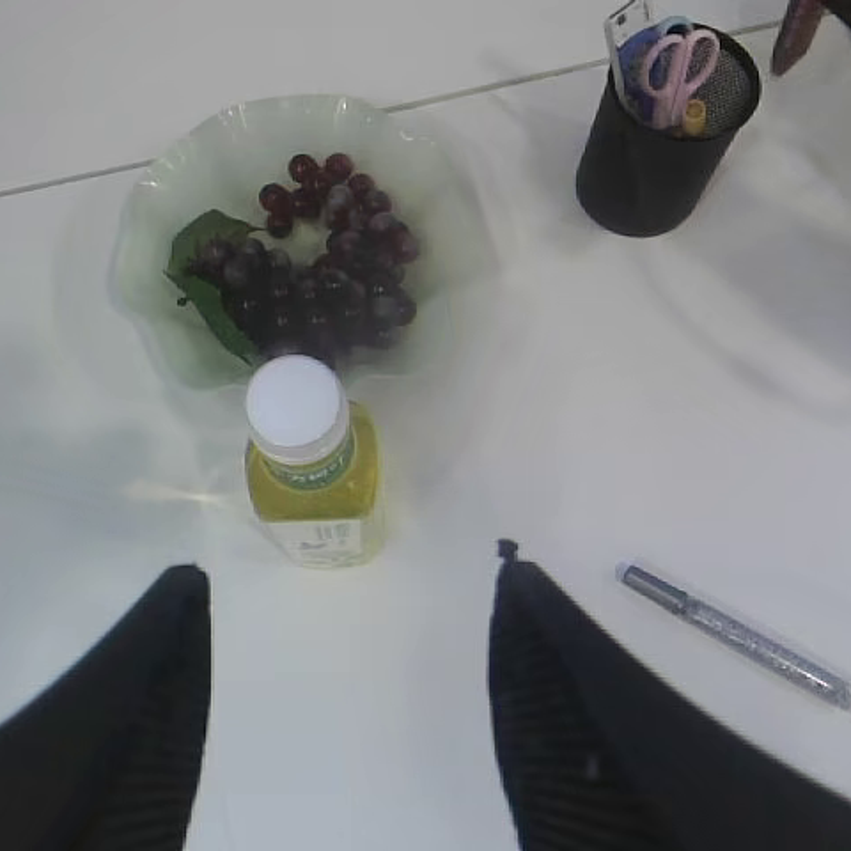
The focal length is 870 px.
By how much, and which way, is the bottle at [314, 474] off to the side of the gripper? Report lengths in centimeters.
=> left: 1.1 cm
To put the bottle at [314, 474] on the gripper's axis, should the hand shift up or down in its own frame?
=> down
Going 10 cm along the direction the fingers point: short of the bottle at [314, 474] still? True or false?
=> true
